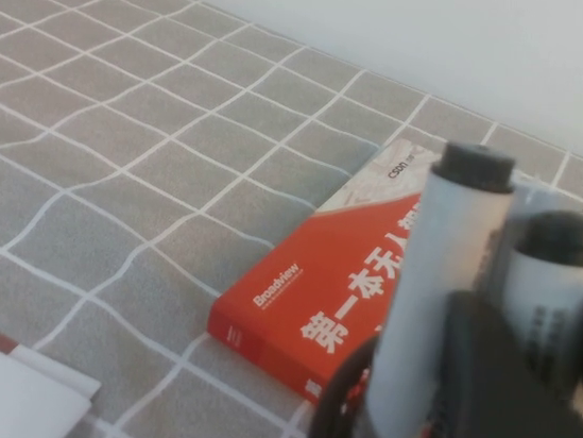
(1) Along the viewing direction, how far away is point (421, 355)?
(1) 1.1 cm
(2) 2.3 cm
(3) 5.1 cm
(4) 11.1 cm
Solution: (4) 11.1 cm
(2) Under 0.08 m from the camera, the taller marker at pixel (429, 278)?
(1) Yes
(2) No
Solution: (2) No
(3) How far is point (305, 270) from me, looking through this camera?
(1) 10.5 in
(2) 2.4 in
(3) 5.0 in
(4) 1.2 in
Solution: (1) 10.5 in
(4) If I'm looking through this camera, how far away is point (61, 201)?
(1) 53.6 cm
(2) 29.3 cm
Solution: (2) 29.3 cm
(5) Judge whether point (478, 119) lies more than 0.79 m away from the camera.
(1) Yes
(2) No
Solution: (2) No
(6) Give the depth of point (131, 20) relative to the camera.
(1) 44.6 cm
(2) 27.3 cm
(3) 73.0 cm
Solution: (1) 44.6 cm
